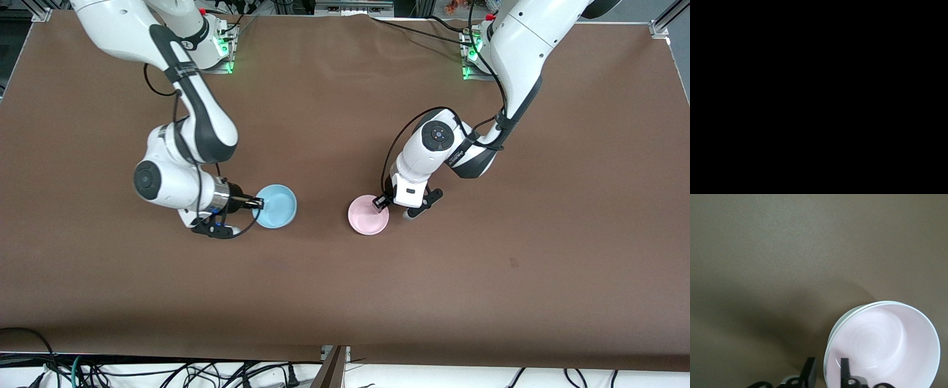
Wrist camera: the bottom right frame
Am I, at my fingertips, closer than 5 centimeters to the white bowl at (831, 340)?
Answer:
yes
